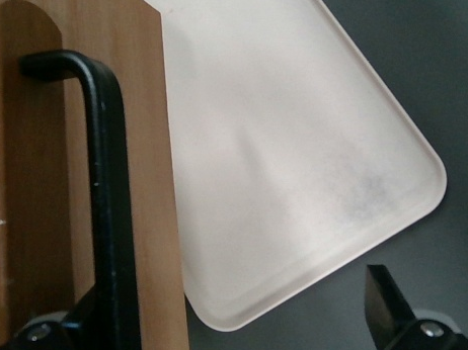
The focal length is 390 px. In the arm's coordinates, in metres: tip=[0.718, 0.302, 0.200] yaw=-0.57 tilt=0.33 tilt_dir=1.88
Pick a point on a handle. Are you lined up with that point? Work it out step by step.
Handle: pixel (104, 197)
Spot straight below the gripper: (322, 212)
Error right in the image: about -0.031 m
Error up in the image: about 0.032 m
Image right, in the arm's axes = (cos(yaw), sin(yaw)) = (cos(-0.57), sin(-0.57)) = (0.842, -0.540)
Image up, in the arm's axes = (-sin(yaw), cos(yaw)) = (0.540, 0.842)
Move = error right * image right + error up * image up = -0.031 * (0.842, -0.540) + 0.032 * (0.540, 0.842) = (-0.009, 0.044) m
Target = tip + move = (0.718, 0.302) + (-0.009, 0.044) = (0.709, 0.346) m
Distance to move = sqrt((-0.009)^2 + 0.044^2) = 0.045 m
Lined up (within 0.02 m)? 0.045 >= 0.02, so no
